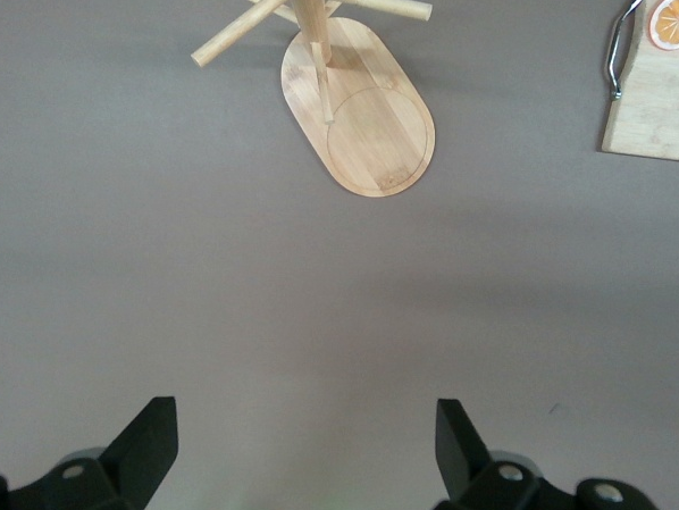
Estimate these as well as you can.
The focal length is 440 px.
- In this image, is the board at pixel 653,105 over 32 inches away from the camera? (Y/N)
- N
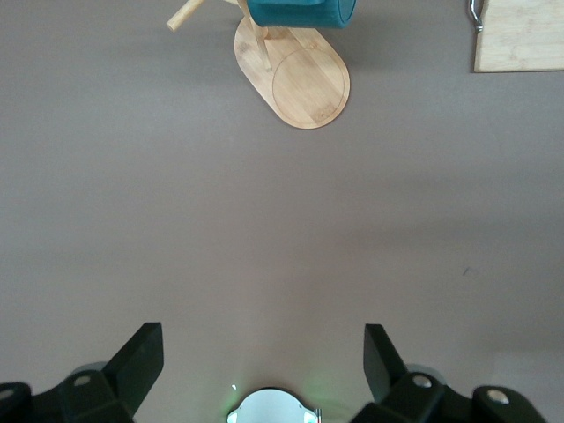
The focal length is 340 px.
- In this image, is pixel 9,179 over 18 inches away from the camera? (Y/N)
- Y
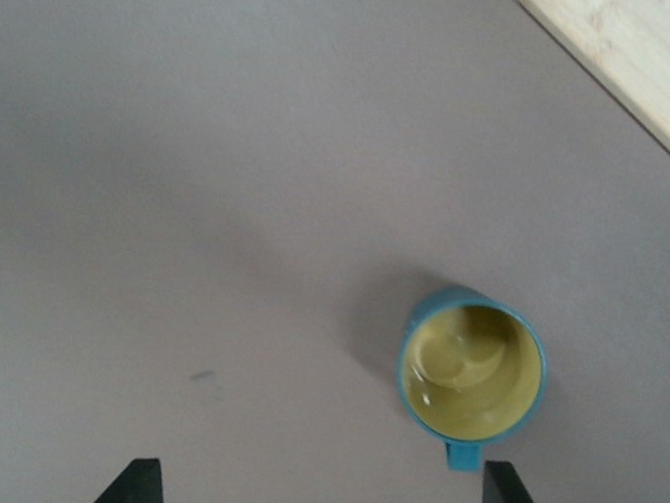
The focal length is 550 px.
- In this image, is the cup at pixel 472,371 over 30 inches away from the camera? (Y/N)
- N
